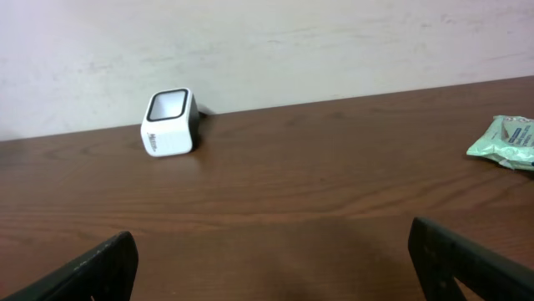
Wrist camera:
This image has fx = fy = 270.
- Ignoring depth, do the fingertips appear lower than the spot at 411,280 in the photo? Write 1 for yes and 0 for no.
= 0
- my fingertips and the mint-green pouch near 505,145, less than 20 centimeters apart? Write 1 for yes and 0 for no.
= 0
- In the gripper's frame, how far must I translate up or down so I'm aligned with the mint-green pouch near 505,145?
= down by 6.5 centimeters
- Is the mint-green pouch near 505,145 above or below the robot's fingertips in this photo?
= above
